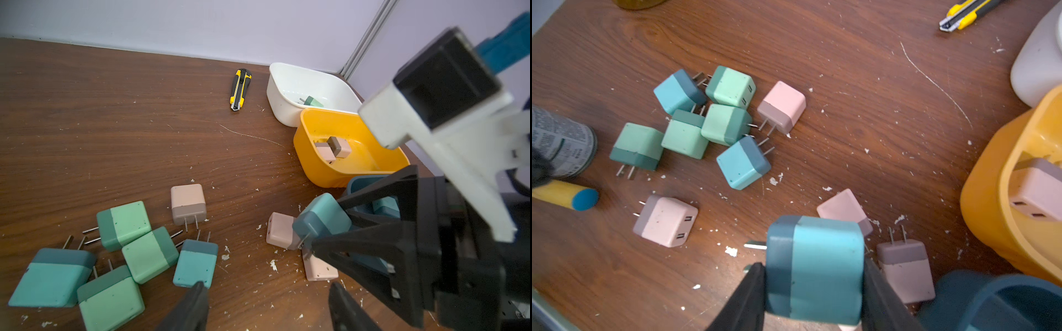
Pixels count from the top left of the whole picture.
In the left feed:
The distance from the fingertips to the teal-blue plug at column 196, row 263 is 0.143 metres.
